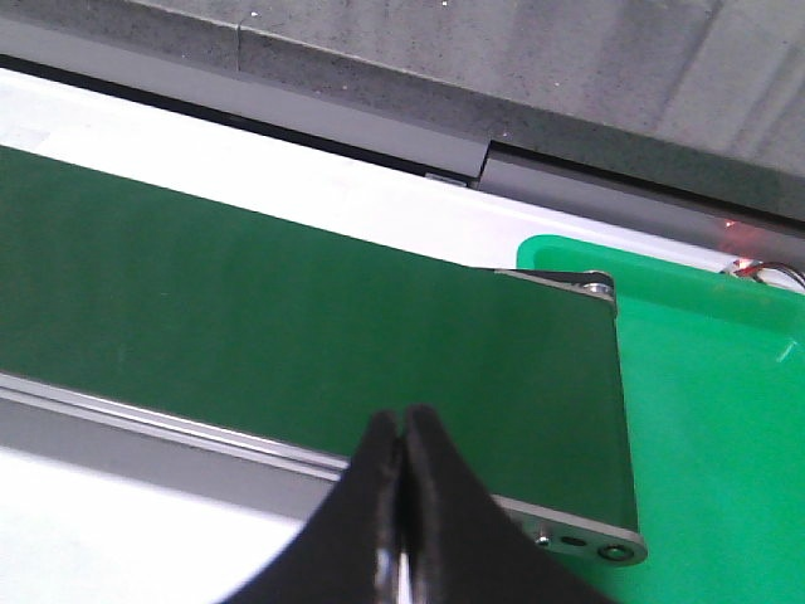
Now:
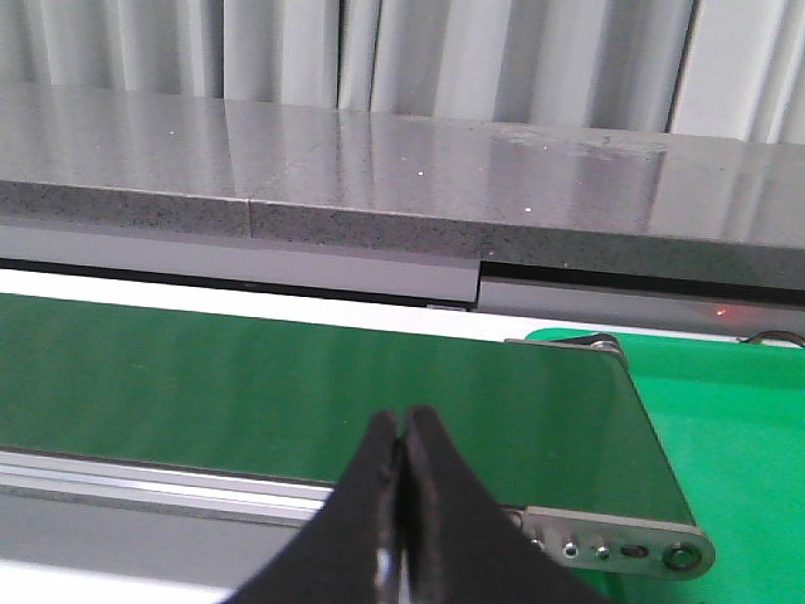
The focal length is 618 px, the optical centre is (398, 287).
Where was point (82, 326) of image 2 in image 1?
[42, 193]
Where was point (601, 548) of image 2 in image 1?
[543, 537]
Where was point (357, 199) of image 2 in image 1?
[365, 41]
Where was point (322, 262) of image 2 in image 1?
[318, 110]
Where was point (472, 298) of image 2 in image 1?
[475, 174]
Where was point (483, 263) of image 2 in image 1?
[494, 143]
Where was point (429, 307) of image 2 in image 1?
[427, 177]
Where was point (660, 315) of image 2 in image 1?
[667, 222]
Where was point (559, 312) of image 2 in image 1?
[563, 203]
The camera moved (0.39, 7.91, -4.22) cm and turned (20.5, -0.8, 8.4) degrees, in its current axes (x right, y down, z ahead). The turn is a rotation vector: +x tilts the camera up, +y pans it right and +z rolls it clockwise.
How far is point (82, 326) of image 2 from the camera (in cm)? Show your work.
Match in image 1: (42, 193)
Lens distortion: small
With the camera's turn undone = (42, 193) rotated by (-20.5, 0.8, -8.4) degrees = (51, 470)
Shift in y = 470 - 326 = 144 px
Pixels from centre = 470 - 287 = 183 px
Depth = (focal length * move down - pixels from centre * move ahead) / shift = (618 * 7.91 - 183 * (-4.22)) / 144 = (4888.38 - (-772.26)) / 144 = 5660.64 / 144 = 39.3 cm
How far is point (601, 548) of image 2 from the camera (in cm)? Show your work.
Match in image 1: (543, 537)
Lens distortion: small
With the camera's turn undone = (543, 537) rotated by (-20.5, 0.8, -8.4) degrees = (652, 820)
Shift in y = 820 - 548 = 272 px
Pixels from centre = 820 - 287 = 533 px
Depth = (focal length * move down - pixels from centre * move ahead) / shift = (618 * 7.91 - 533 * (-4.22)) / 272 = (4888.38 - (-2249.26)) / 272 = 7137.64 / 272 = 26.2 cm
